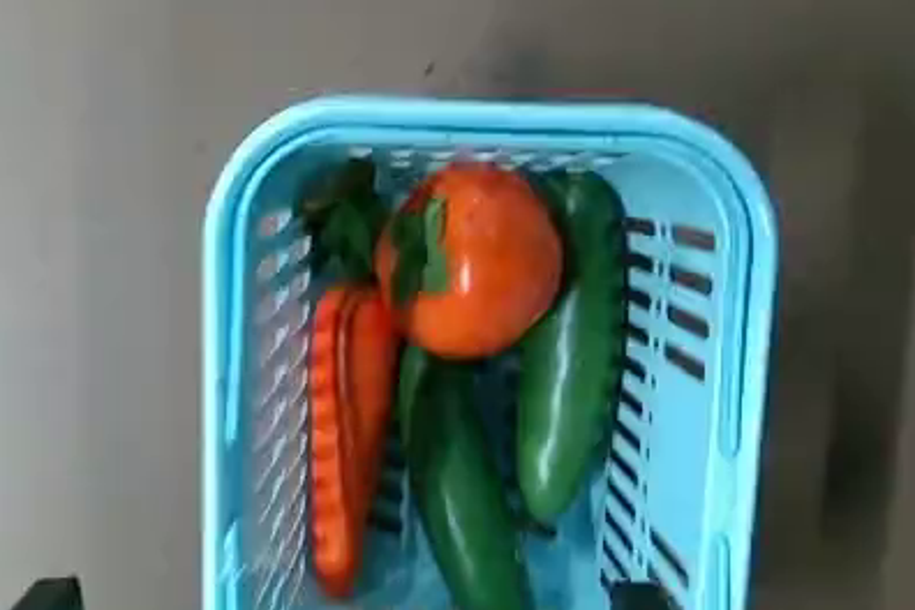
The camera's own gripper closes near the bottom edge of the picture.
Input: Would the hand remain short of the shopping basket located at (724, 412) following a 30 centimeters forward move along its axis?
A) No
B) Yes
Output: A
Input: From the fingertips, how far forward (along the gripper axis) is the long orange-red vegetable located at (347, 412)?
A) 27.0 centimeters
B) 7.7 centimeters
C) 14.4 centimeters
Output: A
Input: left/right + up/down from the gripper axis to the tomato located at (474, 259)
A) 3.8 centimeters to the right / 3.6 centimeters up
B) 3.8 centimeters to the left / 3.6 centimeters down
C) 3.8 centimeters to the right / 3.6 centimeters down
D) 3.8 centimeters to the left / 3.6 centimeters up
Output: A
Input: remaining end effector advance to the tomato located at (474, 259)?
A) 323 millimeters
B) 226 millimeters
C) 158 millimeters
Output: B
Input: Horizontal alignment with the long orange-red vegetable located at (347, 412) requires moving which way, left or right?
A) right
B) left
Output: B
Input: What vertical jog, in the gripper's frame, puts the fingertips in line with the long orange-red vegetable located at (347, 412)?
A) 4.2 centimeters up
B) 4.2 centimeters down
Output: B
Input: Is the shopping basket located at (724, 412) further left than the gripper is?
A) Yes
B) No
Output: B
